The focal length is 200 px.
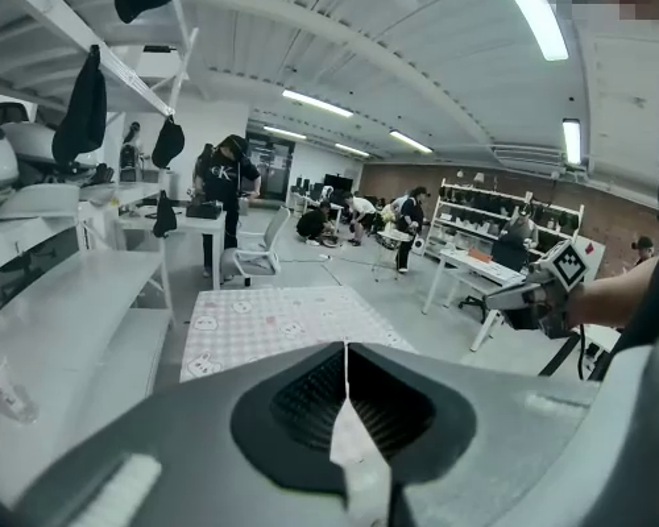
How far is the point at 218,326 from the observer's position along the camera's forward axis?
2.004ft

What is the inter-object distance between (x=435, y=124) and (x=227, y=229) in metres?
3.833

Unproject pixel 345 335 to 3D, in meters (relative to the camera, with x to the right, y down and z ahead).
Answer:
(0.057, 0.260, 0.701)

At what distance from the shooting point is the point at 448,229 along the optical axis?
3.872 meters

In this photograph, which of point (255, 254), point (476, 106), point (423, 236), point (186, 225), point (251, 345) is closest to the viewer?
point (251, 345)

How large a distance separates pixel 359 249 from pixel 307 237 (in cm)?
106.0

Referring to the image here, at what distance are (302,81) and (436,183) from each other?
3.697 meters

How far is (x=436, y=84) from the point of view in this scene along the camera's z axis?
1770 mm

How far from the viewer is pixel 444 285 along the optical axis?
295.2 cm

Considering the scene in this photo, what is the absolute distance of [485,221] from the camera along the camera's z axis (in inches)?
124.20

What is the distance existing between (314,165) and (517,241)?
469.7cm

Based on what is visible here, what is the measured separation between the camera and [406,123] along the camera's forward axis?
318.5 centimetres

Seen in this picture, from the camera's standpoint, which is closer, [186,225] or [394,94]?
[186,225]

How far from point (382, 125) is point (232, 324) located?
4465mm

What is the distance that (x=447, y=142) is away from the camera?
11.293 feet

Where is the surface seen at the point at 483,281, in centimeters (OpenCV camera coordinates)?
(161.3, 22.1, 177.1)

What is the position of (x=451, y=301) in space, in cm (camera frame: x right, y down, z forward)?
(164.4, 54.1, 242.3)

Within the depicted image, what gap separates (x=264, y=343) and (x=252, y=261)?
105.5cm

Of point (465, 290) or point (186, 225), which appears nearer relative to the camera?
point (186, 225)

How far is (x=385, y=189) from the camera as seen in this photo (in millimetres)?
4807

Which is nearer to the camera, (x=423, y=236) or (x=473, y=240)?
(x=473, y=240)

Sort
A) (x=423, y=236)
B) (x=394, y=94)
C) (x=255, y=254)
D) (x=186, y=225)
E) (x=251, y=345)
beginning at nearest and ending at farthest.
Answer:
(x=251, y=345) < (x=186, y=225) < (x=255, y=254) < (x=394, y=94) < (x=423, y=236)

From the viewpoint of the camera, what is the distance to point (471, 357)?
58.00 inches
